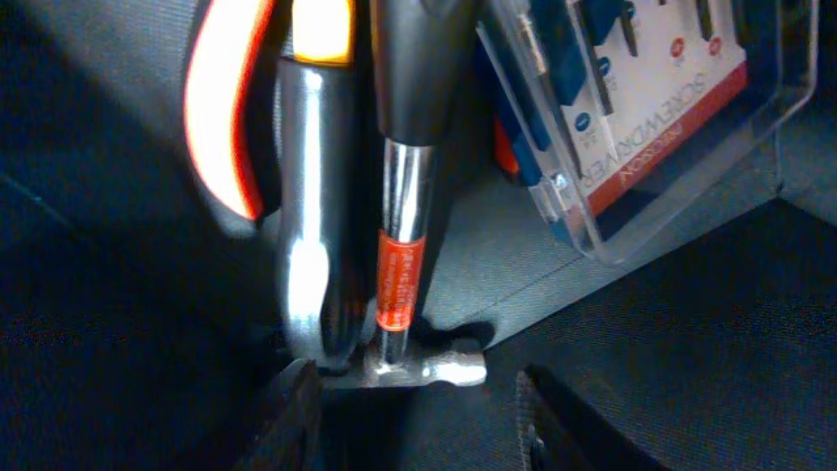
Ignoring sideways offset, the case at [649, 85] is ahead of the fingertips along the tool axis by 3 cm.
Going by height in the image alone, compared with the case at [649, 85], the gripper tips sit lower.
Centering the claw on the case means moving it 5 cm right and 6 cm up.
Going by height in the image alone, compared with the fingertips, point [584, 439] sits lower.
